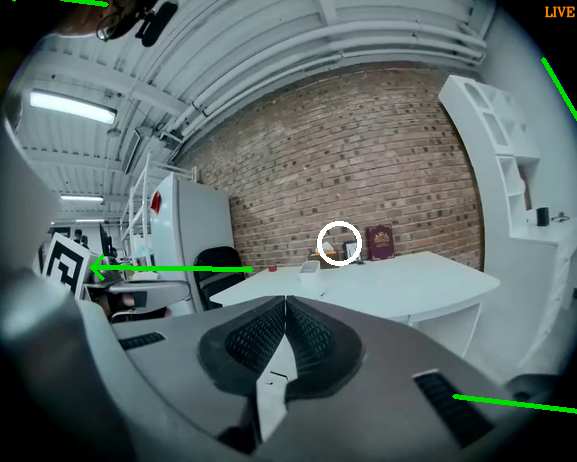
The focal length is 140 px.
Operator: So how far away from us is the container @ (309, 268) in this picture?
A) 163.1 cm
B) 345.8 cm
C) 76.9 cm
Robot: C) 76.9 cm
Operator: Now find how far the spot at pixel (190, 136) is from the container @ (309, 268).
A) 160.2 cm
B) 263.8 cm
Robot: B) 263.8 cm
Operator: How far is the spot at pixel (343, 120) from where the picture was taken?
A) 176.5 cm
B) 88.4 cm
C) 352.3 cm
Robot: B) 88.4 cm
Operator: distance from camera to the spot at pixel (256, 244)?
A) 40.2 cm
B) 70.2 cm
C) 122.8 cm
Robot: C) 122.8 cm
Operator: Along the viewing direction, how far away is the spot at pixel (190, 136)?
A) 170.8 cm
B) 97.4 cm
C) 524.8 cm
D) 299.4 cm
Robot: A) 170.8 cm
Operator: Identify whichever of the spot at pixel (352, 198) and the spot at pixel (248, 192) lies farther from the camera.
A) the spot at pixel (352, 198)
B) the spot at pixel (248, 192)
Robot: B) the spot at pixel (248, 192)
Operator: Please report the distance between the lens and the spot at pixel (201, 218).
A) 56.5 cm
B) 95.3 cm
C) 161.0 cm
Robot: B) 95.3 cm
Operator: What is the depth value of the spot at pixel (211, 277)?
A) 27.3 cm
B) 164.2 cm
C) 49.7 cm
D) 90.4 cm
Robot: D) 90.4 cm
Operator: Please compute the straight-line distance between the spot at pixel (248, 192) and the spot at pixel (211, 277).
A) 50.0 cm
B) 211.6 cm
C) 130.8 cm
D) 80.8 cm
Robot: D) 80.8 cm
